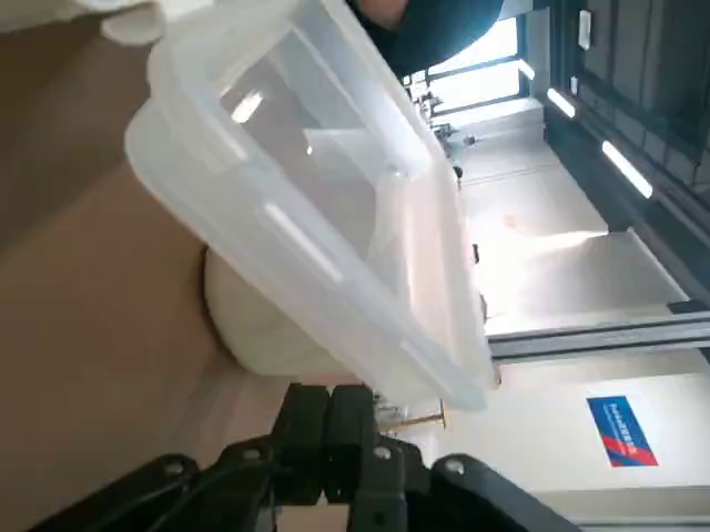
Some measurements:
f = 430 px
Point 507,166 lies at roughly 6.19 metres from the camera.
In camera coordinates, point 495,402 has a depth of 3.47 metres.
From the viewpoint of this photo, point 321,407 is 0.13 metres away.
Of point 443,280 and point 690,119, the camera is farther from point 690,119.
Relative to the camera, point 622,405 sits at a depth of 3.21 metres.
Point 590,286 lies at roughly 4.53 metres from the camera.
